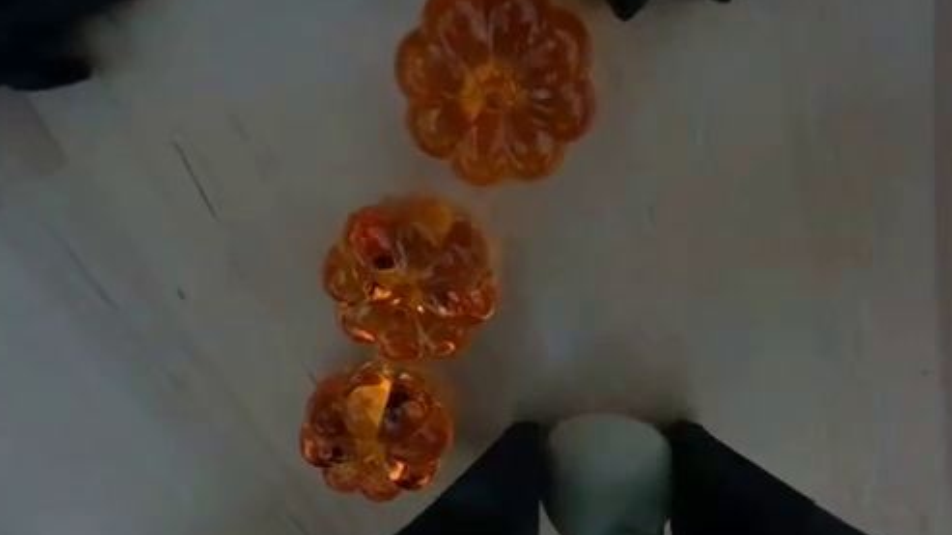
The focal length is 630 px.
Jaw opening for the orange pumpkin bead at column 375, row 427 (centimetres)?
2.1

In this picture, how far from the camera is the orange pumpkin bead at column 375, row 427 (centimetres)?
9.3

